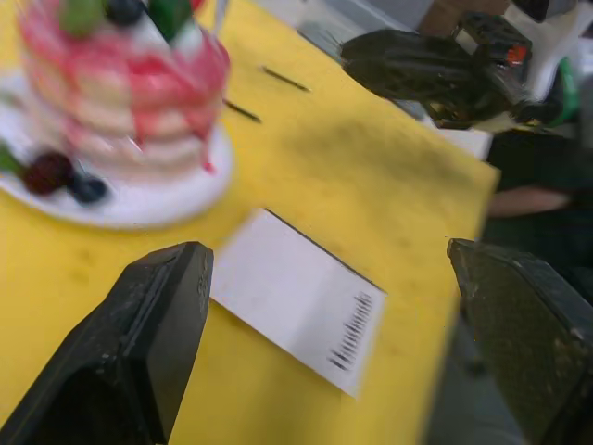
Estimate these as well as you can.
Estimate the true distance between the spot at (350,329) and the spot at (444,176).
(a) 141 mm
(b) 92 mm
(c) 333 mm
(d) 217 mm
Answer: (d) 217 mm
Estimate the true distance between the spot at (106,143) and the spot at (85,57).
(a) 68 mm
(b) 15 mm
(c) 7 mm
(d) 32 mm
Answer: (d) 32 mm
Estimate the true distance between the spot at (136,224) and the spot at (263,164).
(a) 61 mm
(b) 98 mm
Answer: (b) 98 mm
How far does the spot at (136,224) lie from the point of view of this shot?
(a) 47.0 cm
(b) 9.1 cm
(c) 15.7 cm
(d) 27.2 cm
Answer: (c) 15.7 cm
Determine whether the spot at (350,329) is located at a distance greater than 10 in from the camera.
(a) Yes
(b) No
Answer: (b) No
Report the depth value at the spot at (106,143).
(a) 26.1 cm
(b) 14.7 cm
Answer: (b) 14.7 cm
